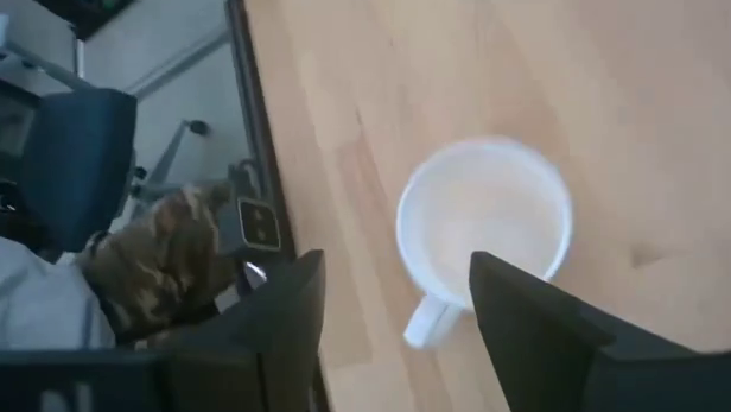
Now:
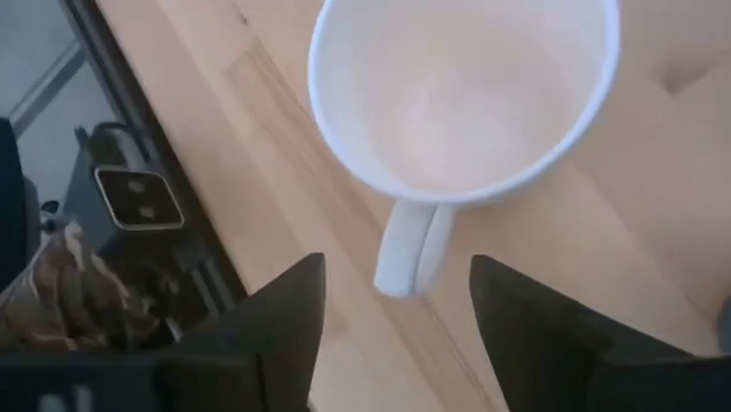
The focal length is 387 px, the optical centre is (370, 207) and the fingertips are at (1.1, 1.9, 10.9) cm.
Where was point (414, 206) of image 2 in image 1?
[436, 300]
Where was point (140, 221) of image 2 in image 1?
[256, 241]
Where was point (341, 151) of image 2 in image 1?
[404, 255]
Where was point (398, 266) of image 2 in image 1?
[419, 330]
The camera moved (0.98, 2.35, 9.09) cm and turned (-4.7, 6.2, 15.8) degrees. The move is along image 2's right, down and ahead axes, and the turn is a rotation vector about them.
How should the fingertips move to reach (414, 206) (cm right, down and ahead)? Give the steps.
Match in image 1: (436, 300)
Lens distortion: small
With the camera's turn undone = (436, 300) rotated by (4.7, -6.2, -15.8) degrees = (411, 251)
Shift in y = 251 - 206 = 45 px
Pixels from centre = 251 - 207 = 44 px
Depth = (focal length * move down - pixels from centre * move ahead) / shift = (387 * 2.35 - 44 * 9.09) / 45 = (909.45 - 399.96) / 45 = 509.49 / 45 = 11.3 cm
Right of the camera = (x - centre x) * depth / focal length = (414 - 370) * 11.3 / 387 = 1.3 cm
Down from the camera = (y - centre y) * depth / focal length = (206 - 207) * 11.3 / 387 = 0.0 cm
From the fingertips = (right, down, depth) - fingertips = (1.3, 0.0, 11.3) - (1.1, 1.9, 10.9) = (0.2, -1.9, 0.4) cm
Would the fingertips close on that exact spot? maybe
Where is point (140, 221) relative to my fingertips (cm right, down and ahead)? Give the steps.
Match in image 1: (256, 241)
Lens distortion: small
With the camera's turn undone = (256, 241) rotated by (4.7, -6.2, -15.8) degrees = (220, 247)
Shift in x = 220 - 140 = 80 px
Pixels from centre = 220 - 370 = -150 px
Depth = (focal length * move right - pixels from centre * move ahead) / shift = (387 * 0.98 - (-150) * 9.09) / 80 = (379.26 - (-1363.5)) / 80 = 1742.76 / 80 = 21.8 cm
Right of the camera = (x - centre x) * depth / focal length = (140 - 370) * 21.8 / 387 = -13.0 cm
Down from the camera = (y - centre y) * depth / focal length = (221 - 207) * 21.8 / 387 = 0.8 cm
From the fingertips = (right, down, depth) - fingertips = (-13.0, 0.8, 21.8) - (1.1, 1.9, 10.9) = (-14.1, -1.1, 10.9) cm
Would the fingertips close on that exact spot? no
